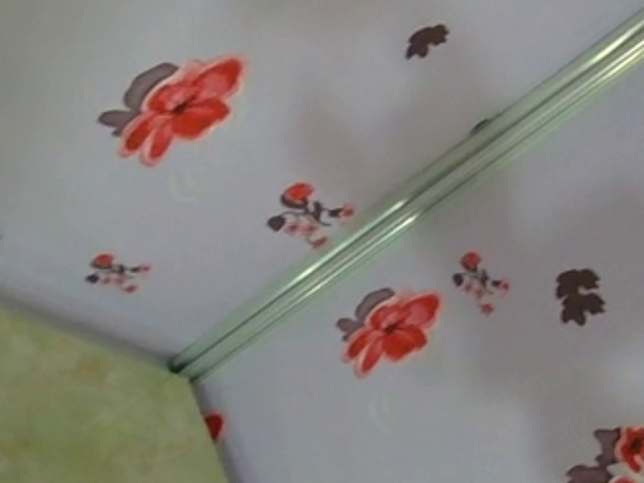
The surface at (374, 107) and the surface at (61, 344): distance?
The surface at (374, 107) and the surface at (61, 344) are 0.351 metres apart.

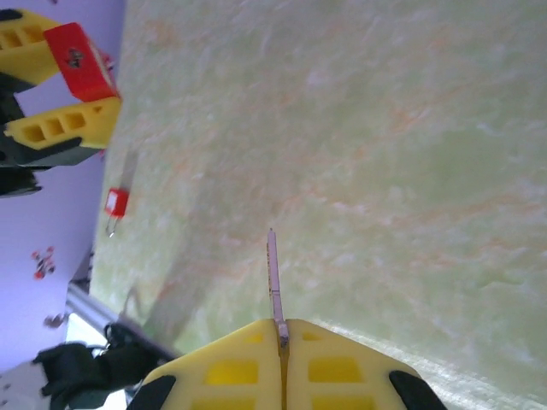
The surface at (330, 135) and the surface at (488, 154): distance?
The surface at (330, 135) and the surface at (488, 154) are 0.150 metres apart.

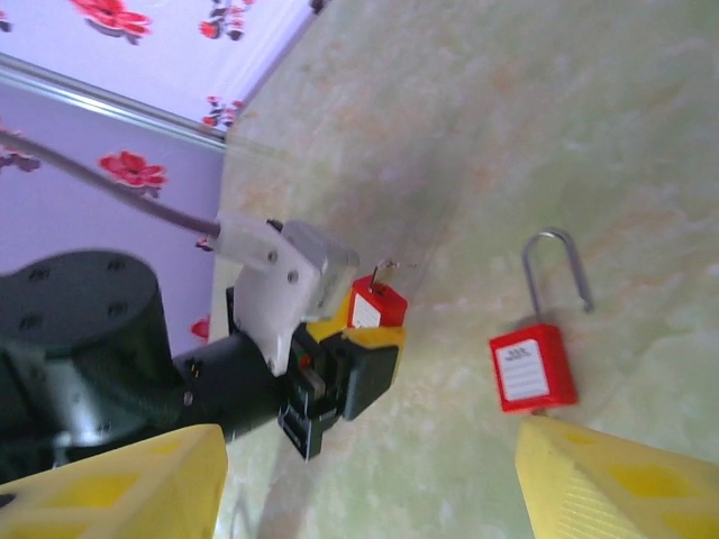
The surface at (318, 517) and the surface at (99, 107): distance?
The surface at (318, 517) and the surface at (99, 107) are 0.800 metres apart.

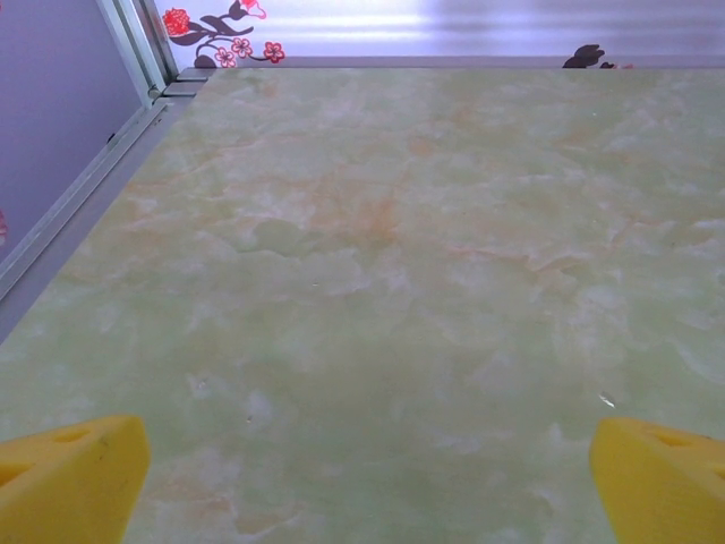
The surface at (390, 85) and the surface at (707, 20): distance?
The surface at (390, 85) and the surface at (707, 20) are 0.264 metres apart.

